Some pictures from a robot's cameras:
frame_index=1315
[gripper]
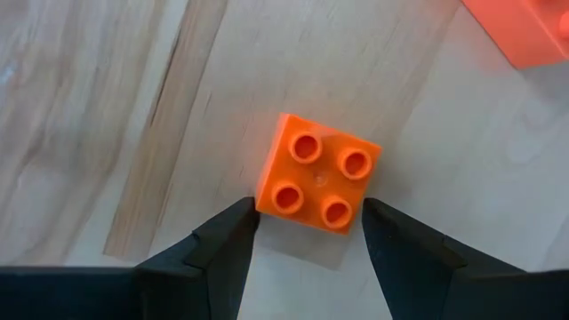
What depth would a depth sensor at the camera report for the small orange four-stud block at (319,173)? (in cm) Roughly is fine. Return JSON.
{"result_cm": 9}
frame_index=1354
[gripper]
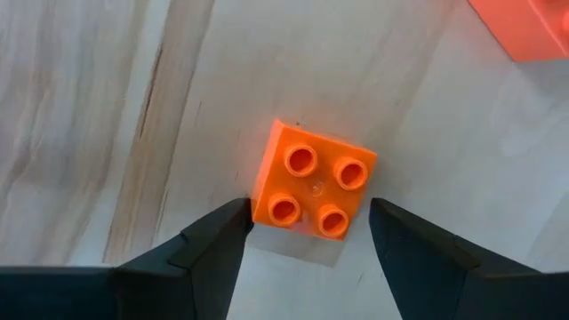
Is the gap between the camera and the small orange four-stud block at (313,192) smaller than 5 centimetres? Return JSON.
{"result": false}
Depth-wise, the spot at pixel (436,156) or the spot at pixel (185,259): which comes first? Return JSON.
{"result": "spot at pixel (185,259)"}
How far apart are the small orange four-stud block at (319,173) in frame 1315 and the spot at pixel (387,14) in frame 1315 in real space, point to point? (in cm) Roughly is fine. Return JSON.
{"result_cm": 6}
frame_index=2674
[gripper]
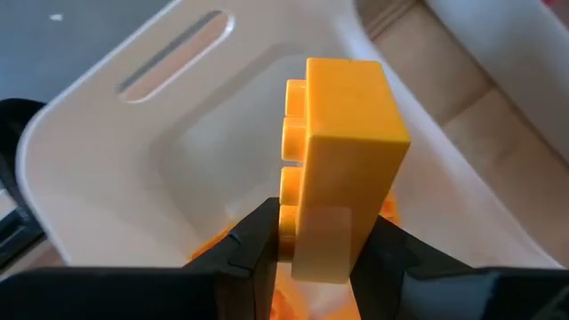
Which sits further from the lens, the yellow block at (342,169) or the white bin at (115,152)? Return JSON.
{"result": "white bin"}
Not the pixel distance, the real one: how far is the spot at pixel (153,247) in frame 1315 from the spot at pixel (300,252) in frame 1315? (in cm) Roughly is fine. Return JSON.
{"result_cm": 6}
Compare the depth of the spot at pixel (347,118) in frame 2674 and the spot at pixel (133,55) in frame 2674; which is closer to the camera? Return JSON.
{"result": "spot at pixel (347,118) in frame 2674"}
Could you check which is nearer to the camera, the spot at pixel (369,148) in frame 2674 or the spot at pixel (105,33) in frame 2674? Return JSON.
{"result": "spot at pixel (369,148) in frame 2674"}
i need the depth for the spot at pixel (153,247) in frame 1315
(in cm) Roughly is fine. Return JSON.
{"result_cm": 11}
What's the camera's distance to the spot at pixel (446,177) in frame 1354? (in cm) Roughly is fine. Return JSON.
{"result_cm": 12}
